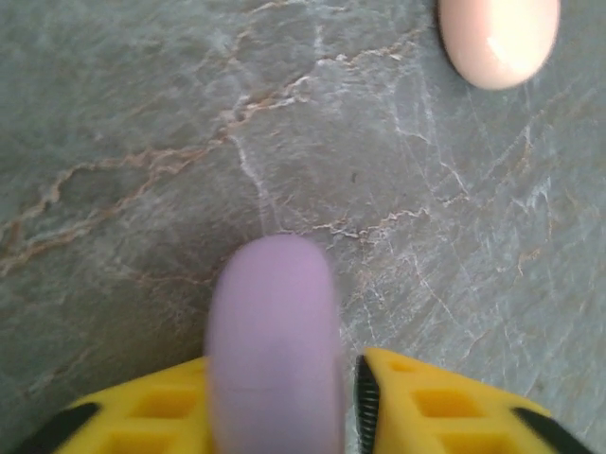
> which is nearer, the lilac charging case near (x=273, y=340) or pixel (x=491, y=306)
lilac charging case near (x=273, y=340)
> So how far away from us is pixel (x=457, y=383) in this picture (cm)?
6.9
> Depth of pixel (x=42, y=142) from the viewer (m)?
0.067
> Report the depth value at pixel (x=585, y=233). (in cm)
20.9
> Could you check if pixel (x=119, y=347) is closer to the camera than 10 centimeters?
Yes
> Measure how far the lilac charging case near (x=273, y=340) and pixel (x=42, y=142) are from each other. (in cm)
5.4
